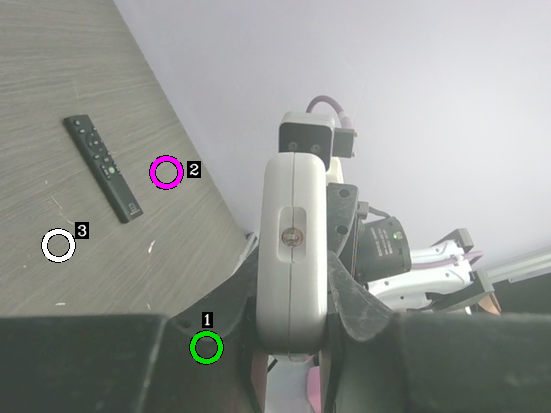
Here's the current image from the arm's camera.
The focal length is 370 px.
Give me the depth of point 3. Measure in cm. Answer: approximately 41.5 cm
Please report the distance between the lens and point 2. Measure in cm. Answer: approximately 65.6 cm
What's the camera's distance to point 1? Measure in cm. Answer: approximately 4.5 cm
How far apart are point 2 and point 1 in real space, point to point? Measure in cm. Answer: approximately 64.1 cm
